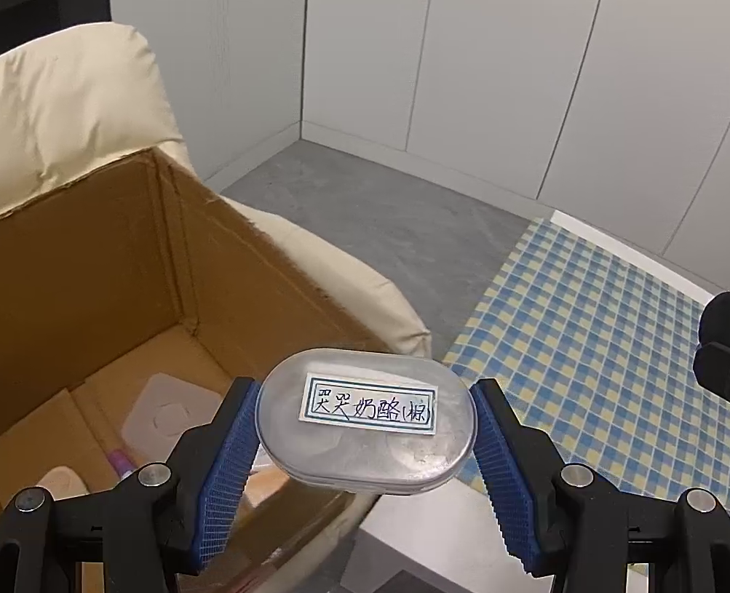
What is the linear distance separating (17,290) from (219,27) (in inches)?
40.00

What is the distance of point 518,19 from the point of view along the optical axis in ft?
3.307

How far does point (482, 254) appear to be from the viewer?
1.271m

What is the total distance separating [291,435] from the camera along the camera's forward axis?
0.111 m

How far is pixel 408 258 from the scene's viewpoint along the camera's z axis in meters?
1.225

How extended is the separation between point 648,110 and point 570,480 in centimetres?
130.3

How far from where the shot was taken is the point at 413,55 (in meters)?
1.230

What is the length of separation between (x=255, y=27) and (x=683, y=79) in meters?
1.232

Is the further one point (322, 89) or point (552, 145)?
point (322, 89)

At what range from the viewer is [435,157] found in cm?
143.2

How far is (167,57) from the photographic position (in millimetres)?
900

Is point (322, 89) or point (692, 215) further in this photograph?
point (322, 89)

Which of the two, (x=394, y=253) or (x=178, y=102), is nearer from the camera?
(x=178, y=102)

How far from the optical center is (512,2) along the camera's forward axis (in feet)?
3.224

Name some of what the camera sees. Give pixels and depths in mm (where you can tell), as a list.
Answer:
- open cardboard box (24,279): 284 mm
- checked cloth (606,337): 472 mm
- clear oval case (366,428)
- cream padded armchair (2,133): 348 mm

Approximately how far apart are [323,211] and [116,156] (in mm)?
912

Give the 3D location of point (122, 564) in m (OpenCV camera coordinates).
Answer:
(-0.037, 0.042, 0.052)

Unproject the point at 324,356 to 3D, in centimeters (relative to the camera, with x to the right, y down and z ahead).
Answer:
(-1.1, 1.7, 12.5)
